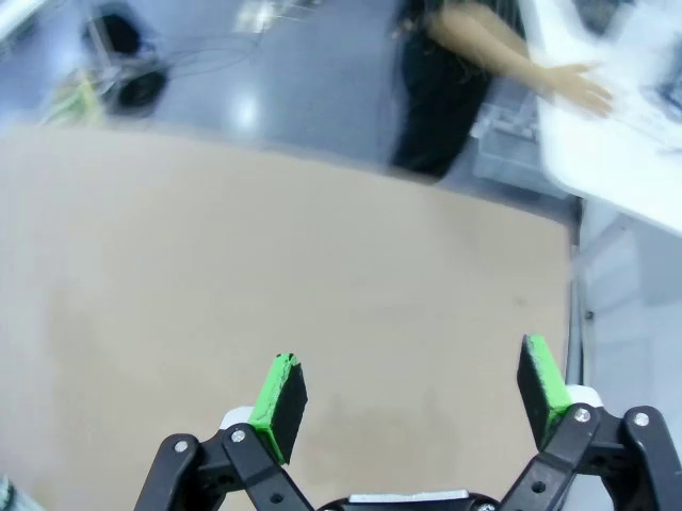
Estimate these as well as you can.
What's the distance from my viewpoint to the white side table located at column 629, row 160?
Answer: ~57.5 cm
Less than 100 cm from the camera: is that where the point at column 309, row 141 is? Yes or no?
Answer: no
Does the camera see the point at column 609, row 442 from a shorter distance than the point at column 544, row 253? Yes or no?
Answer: yes
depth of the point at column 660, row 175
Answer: ~56.5 cm
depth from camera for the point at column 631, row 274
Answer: ~121.2 cm
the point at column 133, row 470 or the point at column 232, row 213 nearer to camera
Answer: the point at column 133, row 470
